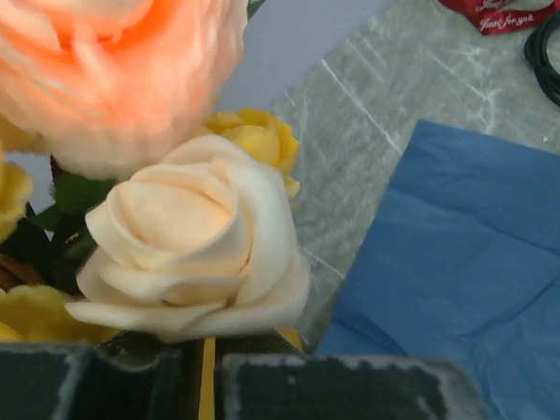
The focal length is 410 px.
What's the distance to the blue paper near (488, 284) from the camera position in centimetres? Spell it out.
thirty-nine centimetres
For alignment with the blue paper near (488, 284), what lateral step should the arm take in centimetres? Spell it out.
twenty-five centimetres to the right
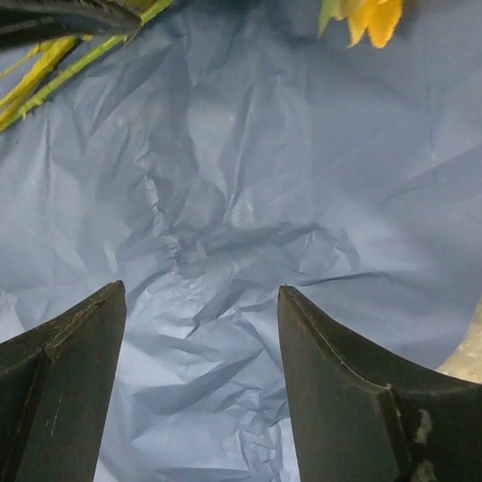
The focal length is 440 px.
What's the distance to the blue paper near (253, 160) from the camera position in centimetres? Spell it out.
twenty-three centimetres
